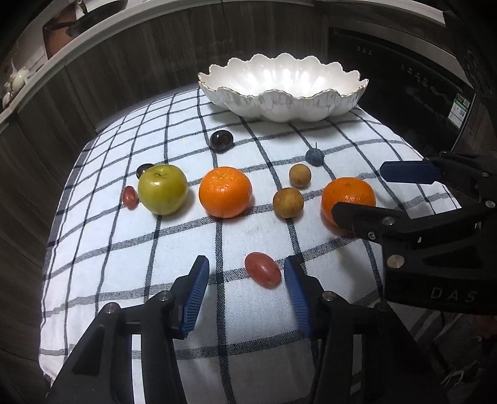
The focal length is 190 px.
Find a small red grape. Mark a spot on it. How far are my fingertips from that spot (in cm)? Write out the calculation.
Where the fingertips would meet: at (245, 261), depth ≈ 13.1 cm
Small red grape: at (262, 269), depth ≈ 12.5 cm
Forward = object depth − fingertip depth = 12.5 − 13.1 = -0.6 cm
Right of the fingertips ≈ 1.1 cm
Down from the fingertips ≈ 0.4 cm
Distance = √(forward² + right² + down²) = √((-0.6)² + 1.1² + 0.4²) = 1.3 cm
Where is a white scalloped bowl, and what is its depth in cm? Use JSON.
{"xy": [285, 102], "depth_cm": 18.6}
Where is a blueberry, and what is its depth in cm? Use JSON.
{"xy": [313, 156], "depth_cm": 19.2}
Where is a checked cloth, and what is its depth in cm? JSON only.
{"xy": [124, 249], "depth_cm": 15.8}
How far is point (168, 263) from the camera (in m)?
0.147
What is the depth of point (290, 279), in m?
0.105
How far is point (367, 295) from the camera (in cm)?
11.3
